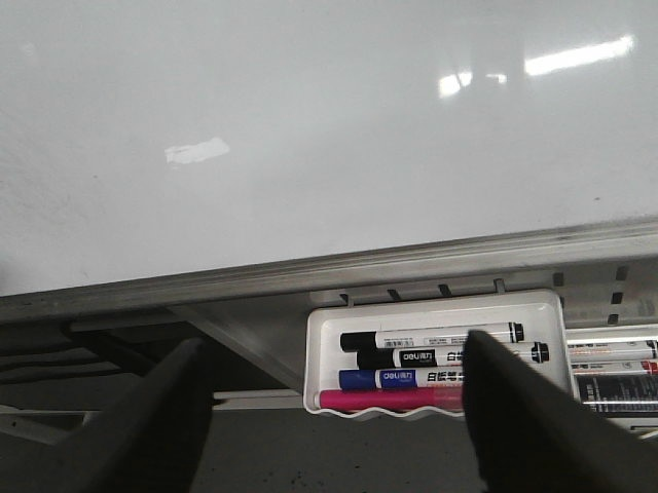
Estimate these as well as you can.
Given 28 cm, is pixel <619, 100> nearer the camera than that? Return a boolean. true
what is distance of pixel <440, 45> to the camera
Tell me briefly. In this image, the depth of pixel <440, 45> is roughly 22.6 cm.
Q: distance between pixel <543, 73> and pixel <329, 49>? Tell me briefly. Pixel <329, 49> lies at a distance from pixel <543, 73> of about 9.7 cm.
